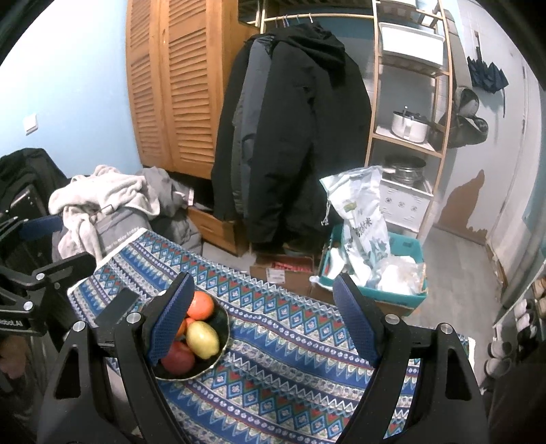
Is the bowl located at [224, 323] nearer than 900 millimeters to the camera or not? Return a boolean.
true

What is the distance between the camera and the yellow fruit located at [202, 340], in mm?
351 millimeters

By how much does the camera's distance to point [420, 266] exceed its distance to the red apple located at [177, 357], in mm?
141 millimeters

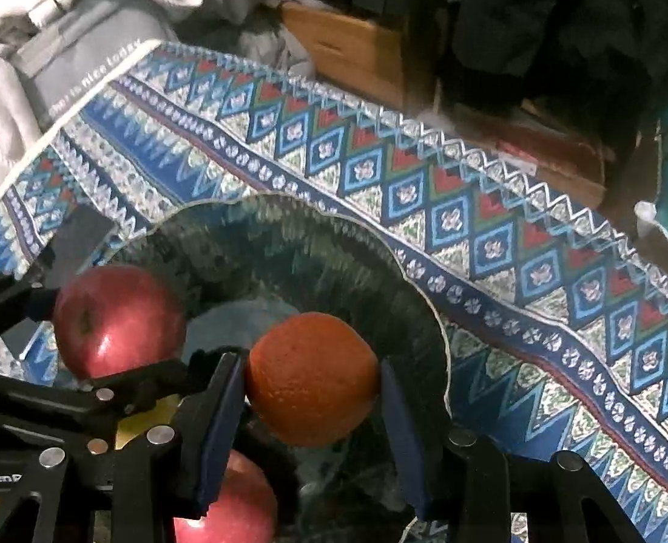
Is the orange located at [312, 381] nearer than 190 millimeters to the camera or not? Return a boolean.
true

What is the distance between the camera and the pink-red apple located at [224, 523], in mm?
133 millimeters

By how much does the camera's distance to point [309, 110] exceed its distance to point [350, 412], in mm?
177 millimeters

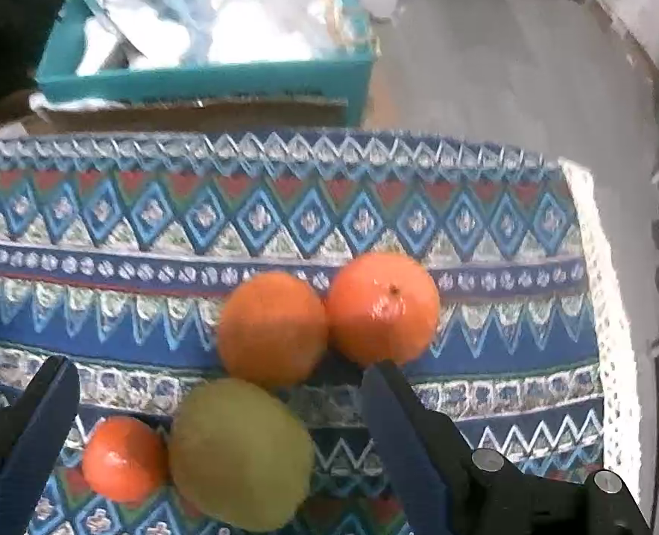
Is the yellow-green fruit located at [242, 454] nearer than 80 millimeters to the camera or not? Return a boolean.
false

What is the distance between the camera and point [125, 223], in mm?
290 millimeters

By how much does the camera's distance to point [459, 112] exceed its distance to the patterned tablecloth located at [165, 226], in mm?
623 millimeters

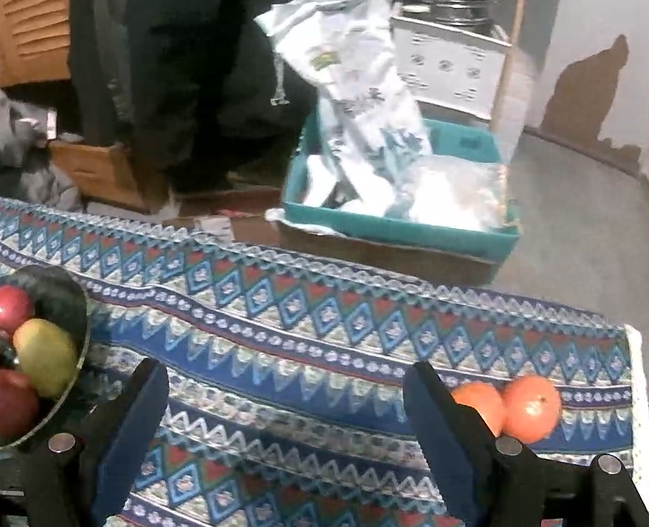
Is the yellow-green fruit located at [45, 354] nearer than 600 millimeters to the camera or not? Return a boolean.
true

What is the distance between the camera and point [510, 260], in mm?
969 millimeters

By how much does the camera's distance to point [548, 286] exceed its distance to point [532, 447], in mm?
600 millimeters

